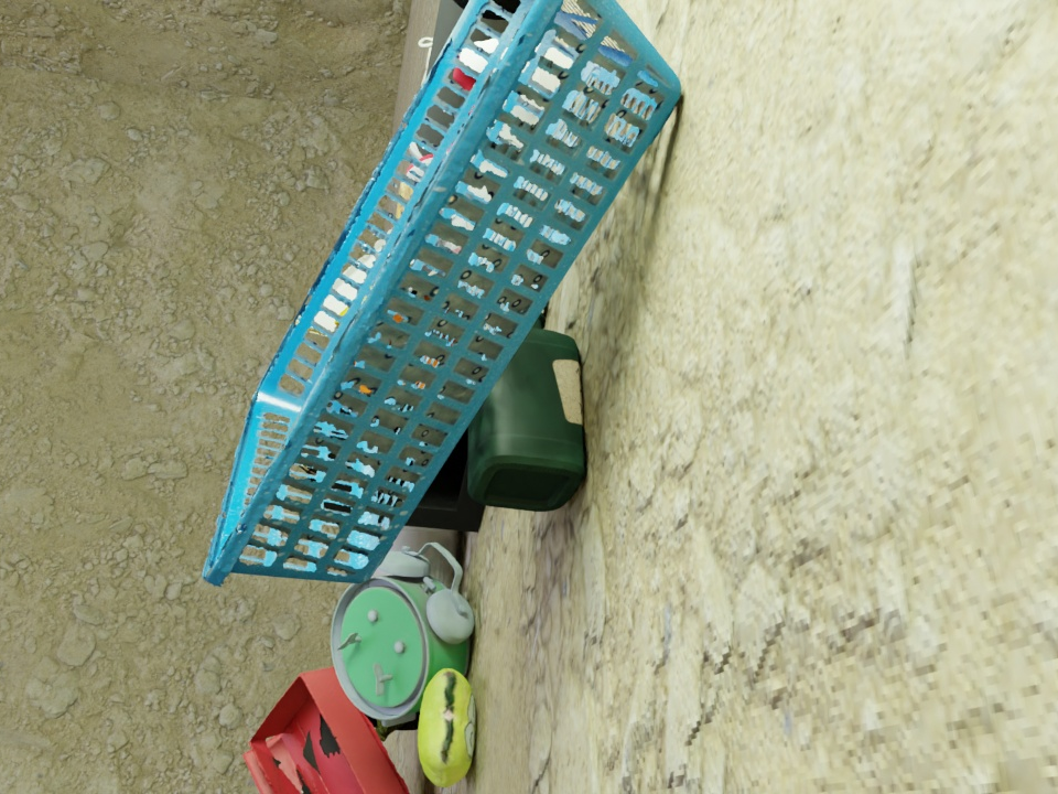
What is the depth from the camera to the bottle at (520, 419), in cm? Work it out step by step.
Opposite edges: (534, 328), (533, 511)
Real size across the line of sight ≈ 10.9 cm
Size in pixels = √((534 - 533)² + (511 - 328)²) = 183 px
Focal length ≈ 1010 px
Depth = focal length × real size / size in pixels = 1010 × 10.9 / 183 = 60.2 cm
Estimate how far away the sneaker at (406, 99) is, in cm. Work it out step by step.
Opposite edges: (418, 38), (539, 327)
Real size across the line of sight ≈ 22.6 cm
Size in pixels = √((539 - 418)² + (327 - 38)²) = 313 px
Depth = focal length × real size / size in pixels = 1010 × 22.6 / 313 = 72.9 cm
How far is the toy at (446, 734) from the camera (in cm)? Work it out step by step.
Opposite edges: (446, 668), (446, 787)
Real size across the line of sight ≈ 9.7 cm
Size in pixels = 787 - 668 = 119 px
Depth = focal length × real size / size in pixels = 1010 × 9.7 / 119 = 82.3 cm
